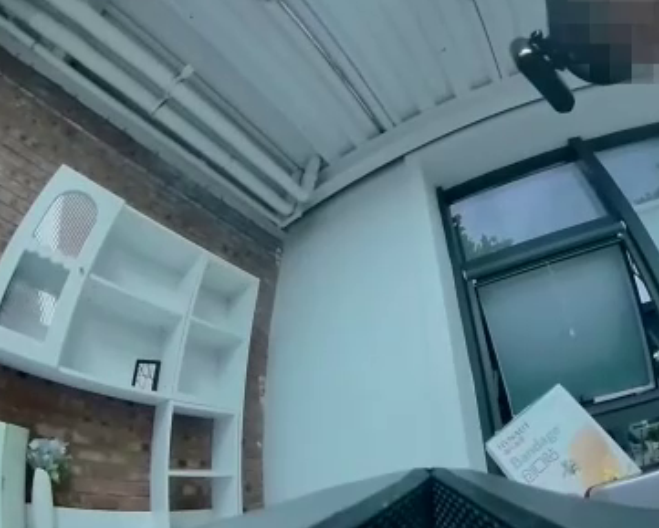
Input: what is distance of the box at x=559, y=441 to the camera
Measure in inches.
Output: The estimated depth of the box at x=559, y=441 from the camera is 5.2 inches.
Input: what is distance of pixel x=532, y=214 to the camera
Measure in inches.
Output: The estimated depth of pixel x=532, y=214 from the camera is 52.3 inches.
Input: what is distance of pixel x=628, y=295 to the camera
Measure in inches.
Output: The estimated depth of pixel x=628, y=295 from the camera is 32.3 inches.
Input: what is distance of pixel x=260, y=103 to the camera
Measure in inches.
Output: The estimated depth of pixel x=260, y=103 from the camera is 70.3 inches.
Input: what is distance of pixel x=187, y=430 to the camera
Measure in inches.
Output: The estimated depth of pixel x=187, y=430 from the camera is 45.0 inches.
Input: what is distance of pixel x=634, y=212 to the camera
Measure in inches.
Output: The estimated depth of pixel x=634, y=212 from the camera is 32.2 inches.
